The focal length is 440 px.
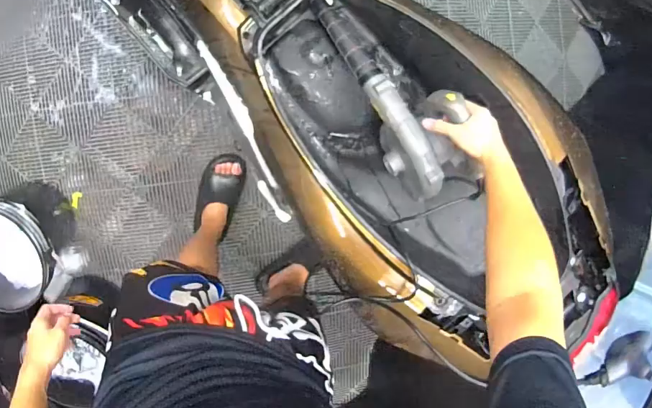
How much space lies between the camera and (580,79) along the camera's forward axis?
169.4cm

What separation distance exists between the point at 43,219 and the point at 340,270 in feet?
3.568

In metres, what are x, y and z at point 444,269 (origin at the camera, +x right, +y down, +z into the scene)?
(0.215, 0.121, 0.779)

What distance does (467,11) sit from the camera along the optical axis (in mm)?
1438

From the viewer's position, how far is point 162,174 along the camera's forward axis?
134.0 cm

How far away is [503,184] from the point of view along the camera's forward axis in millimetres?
560

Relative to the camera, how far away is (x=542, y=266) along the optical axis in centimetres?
44.3

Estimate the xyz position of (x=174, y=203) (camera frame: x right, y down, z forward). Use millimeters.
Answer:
(-487, 6, 1381)

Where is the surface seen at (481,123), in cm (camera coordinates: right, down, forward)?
(24.2, -11.5, 64.8)

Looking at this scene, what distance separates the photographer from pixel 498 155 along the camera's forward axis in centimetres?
59.9

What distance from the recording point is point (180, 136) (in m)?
1.307

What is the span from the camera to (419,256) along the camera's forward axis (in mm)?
791

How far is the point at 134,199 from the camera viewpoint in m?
1.336
